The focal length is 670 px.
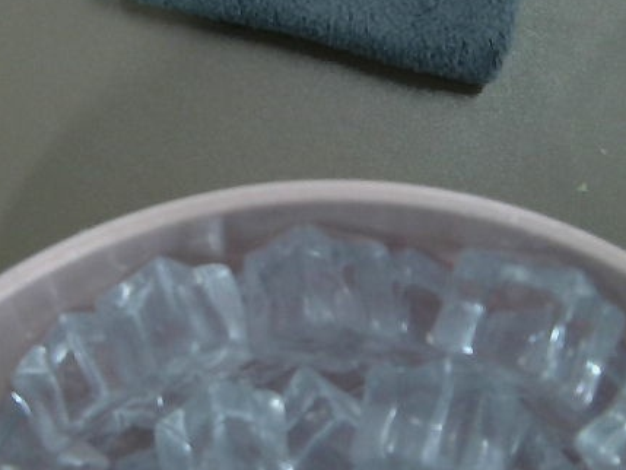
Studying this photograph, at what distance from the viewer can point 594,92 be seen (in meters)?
0.217

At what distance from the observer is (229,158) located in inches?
8.00

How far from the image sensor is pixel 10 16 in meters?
0.198

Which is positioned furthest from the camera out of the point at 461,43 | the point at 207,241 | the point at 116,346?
the point at 461,43

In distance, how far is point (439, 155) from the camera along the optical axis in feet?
0.690

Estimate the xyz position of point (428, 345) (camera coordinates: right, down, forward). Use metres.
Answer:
(0.025, 0.024, 0.152)

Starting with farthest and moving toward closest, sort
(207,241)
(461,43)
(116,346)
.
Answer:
1. (461,43)
2. (207,241)
3. (116,346)

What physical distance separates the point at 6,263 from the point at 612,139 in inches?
7.44

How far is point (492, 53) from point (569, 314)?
3.35 inches

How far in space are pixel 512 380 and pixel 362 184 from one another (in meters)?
0.058

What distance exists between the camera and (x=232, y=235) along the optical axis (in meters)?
0.166

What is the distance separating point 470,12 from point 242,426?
0.134 m

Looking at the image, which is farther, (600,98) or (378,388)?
(600,98)

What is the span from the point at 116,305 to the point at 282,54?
0.331ft

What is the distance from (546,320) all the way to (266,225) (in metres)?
0.068

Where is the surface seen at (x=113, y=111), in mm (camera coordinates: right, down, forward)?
(-61, -37, 200)

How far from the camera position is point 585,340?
149 millimetres

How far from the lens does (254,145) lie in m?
0.204

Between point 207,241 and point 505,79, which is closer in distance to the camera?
point 207,241

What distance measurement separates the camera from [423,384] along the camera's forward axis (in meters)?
0.149

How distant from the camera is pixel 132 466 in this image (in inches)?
5.60

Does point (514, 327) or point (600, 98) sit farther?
point (600, 98)

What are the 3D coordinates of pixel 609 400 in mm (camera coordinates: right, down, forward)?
(62, 35, 147)
